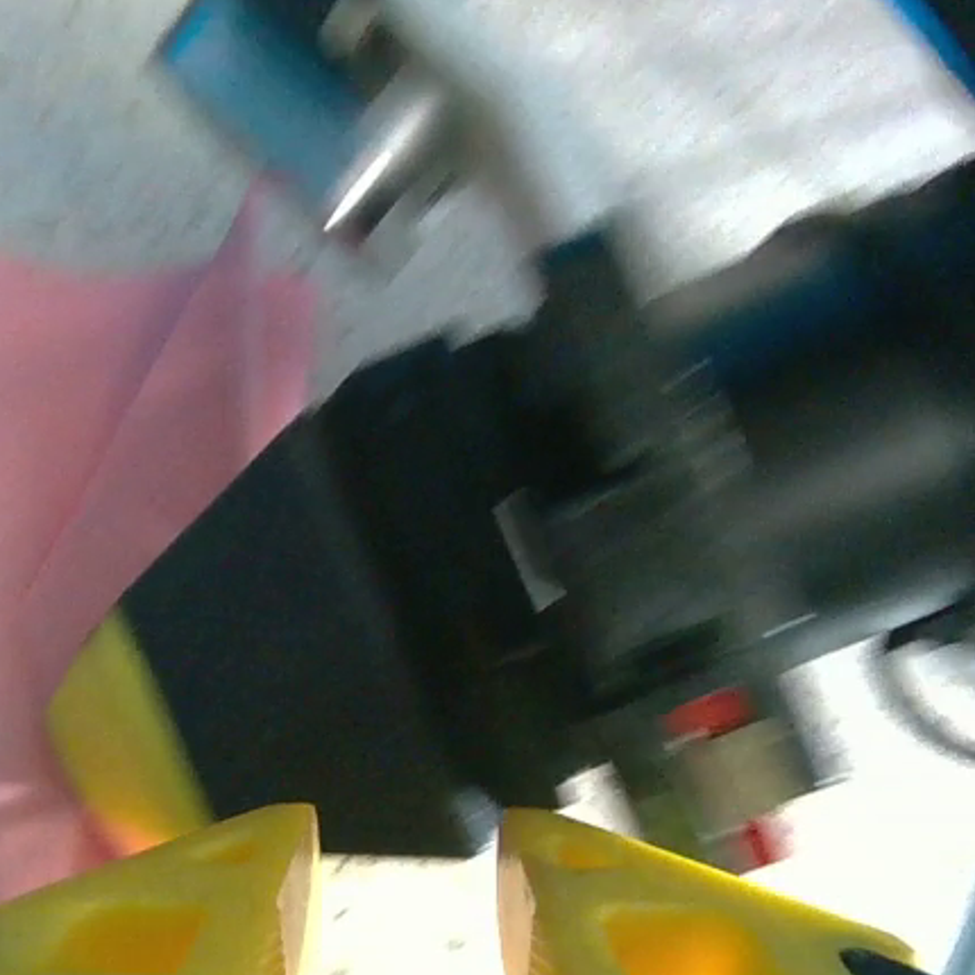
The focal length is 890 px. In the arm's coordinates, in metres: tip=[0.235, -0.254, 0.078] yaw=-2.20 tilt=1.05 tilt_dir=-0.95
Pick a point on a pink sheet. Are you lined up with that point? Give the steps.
Pink sheet: pixel (89, 409)
Where the gripper would land if it went straight down: (328, 877)
Gap right in the image ≈ -0.036 m
Gap up in the image ≈ 0.088 m
Image right, in the arm's axes = (cos(yaw), sin(yaw)) = (cos(-2.20), sin(-2.20)) = (-0.589, -0.808)
Image up, in the arm's axes = (-sin(yaw), cos(yaw)) = (0.808, -0.589)
Move = gap right · image right + gap up · image up = -0.036 · (-0.589, -0.808) + 0.088 · (0.808, -0.589) = (0.092, -0.023) m
Goal = tip + move = (0.235, -0.254) + (0.092, -0.023) = (0.327, -0.277) m
Distance to move = √(0.092² + (-0.023)²) = 0.095 m
Lined up (within 0.02 m)? 0.095 ≥ 0.02, so no
